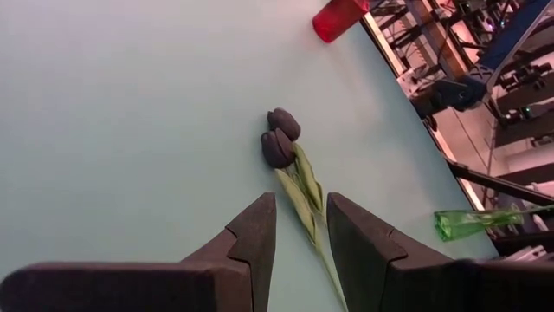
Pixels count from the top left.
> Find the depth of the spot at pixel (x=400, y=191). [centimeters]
Roughly 49.6cm.
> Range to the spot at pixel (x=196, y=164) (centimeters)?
Roughly 26.6cm.
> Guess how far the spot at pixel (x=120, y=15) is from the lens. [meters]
Roughly 0.272m.
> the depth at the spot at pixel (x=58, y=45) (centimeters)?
Roughly 22.6cm.
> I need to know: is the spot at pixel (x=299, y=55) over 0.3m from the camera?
Yep.
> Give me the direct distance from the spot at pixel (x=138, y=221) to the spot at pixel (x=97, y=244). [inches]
Roughly 1.2in.
